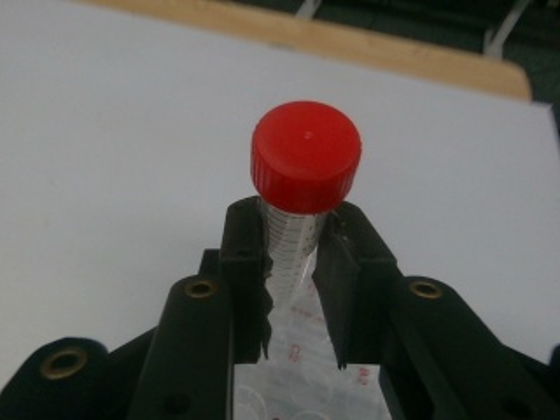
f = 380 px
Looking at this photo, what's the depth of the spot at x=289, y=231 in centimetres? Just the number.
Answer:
7.9
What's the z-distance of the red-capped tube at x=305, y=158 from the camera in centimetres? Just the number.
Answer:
6.0
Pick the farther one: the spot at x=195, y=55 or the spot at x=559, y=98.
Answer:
spot at x=559, y=98
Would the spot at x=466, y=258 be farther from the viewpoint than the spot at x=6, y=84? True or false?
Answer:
False.
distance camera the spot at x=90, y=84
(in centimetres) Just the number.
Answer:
30.9
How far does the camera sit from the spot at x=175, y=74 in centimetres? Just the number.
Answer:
32.7
